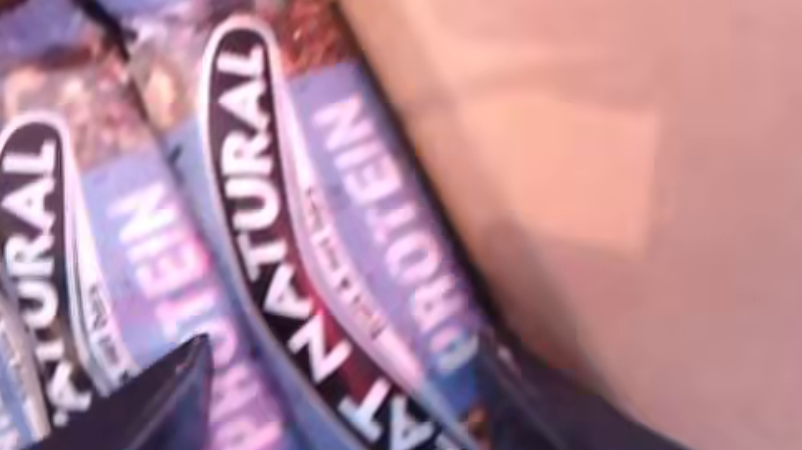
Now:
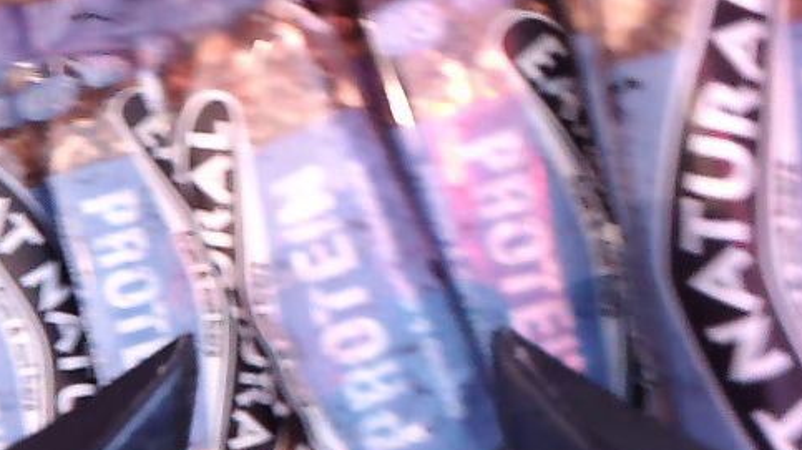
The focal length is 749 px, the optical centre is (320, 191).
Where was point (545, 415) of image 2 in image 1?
on the gripper
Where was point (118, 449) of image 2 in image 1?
on the gripper
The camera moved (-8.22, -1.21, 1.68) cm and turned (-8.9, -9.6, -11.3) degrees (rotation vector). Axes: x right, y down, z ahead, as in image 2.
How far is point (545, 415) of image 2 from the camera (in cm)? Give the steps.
Same point in image 1: it moves with the camera, so can't triangulate
Depth by eye ≈ 10.6 cm
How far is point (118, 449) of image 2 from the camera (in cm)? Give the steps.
Same point in image 1: it moves with the camera, so can't triangulate
Depth by eye ≈ 9.6 cm
